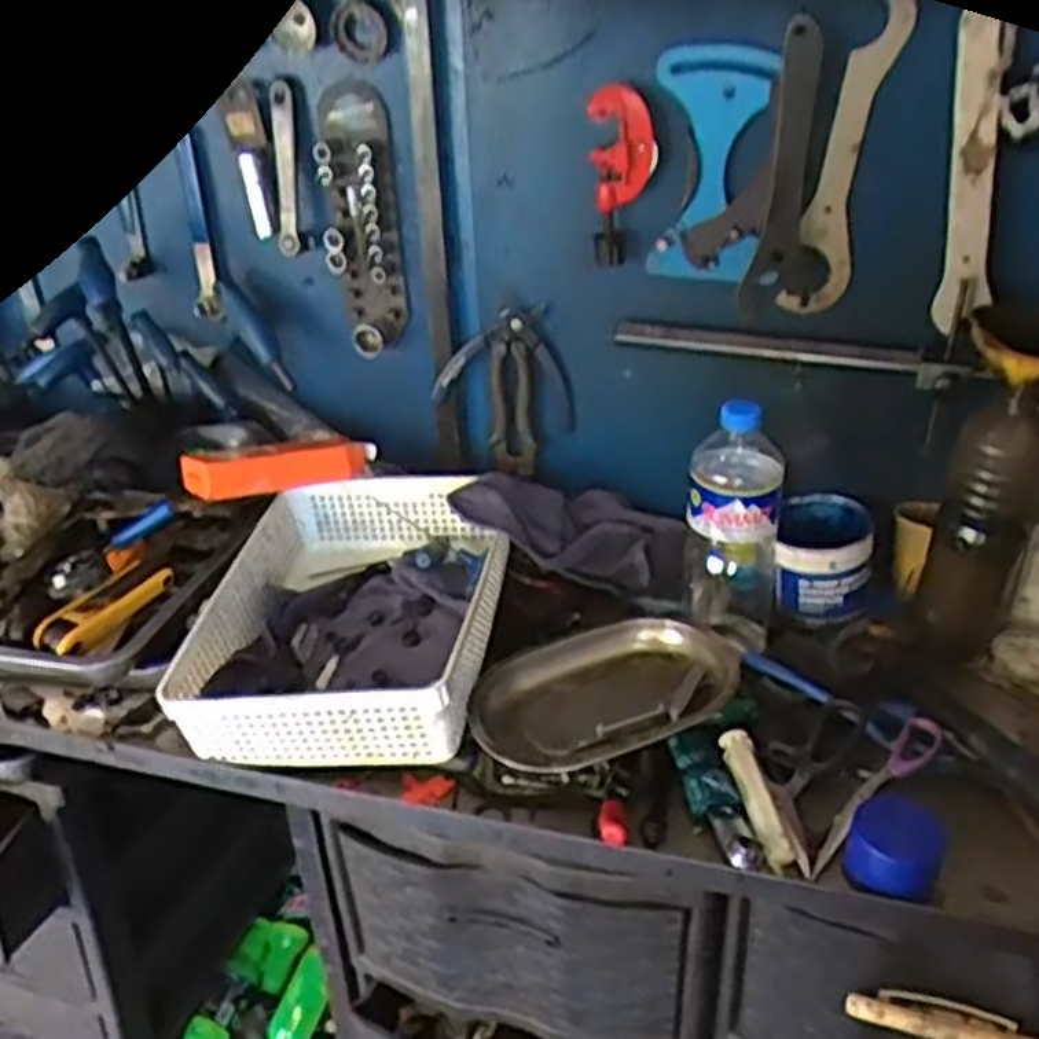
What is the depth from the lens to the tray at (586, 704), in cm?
83.3
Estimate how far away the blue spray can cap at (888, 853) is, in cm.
70.4
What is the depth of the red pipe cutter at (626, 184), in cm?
89.6
